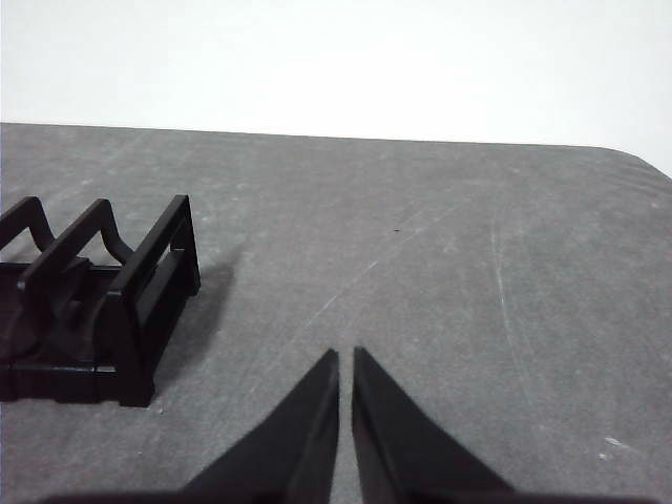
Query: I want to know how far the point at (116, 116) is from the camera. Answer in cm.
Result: The point at (116, 116) sits about 69.3 cm away.
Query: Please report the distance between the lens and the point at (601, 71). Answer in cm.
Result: The point at (601, 71) sits about 66.3 cm away.
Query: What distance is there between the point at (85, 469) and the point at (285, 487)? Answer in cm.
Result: Roughly 21.7 cm in a straight line.
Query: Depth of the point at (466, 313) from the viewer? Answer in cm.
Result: It's roughly 35.4 cm from the lens.
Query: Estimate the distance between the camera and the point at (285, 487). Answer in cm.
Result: That's 6.7 cm.
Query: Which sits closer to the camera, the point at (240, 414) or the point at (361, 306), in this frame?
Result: The point at (240, 414) is closer.
